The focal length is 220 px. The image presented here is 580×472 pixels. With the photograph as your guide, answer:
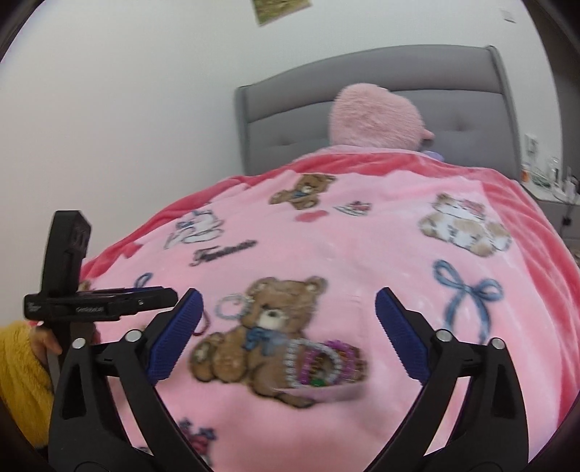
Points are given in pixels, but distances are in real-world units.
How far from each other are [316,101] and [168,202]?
0.926 m

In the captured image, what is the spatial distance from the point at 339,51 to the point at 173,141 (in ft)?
3.425

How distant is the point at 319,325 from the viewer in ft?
0.900

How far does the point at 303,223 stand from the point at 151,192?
0.823 meters

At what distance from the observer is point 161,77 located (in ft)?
2.736

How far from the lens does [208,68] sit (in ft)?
3.427

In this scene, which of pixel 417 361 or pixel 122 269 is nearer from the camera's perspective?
pixel 417 361

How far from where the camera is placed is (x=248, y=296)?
0.363 metres

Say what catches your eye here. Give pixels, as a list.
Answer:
- pale bracelet [232, 307]

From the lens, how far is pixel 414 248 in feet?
1.136

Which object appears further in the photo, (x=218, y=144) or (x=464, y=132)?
(x=218, y=144)

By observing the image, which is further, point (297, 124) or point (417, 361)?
point (297, 124)

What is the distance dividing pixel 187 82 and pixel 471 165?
1.477 m

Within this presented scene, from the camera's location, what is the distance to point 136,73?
2.344 feet

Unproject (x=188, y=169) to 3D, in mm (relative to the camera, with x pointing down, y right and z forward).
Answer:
(-324, -538, 1086)

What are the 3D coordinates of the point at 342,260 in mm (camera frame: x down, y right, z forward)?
(56, 95, 388)

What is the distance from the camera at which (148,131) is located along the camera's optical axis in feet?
2.849

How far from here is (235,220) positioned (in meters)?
0.641
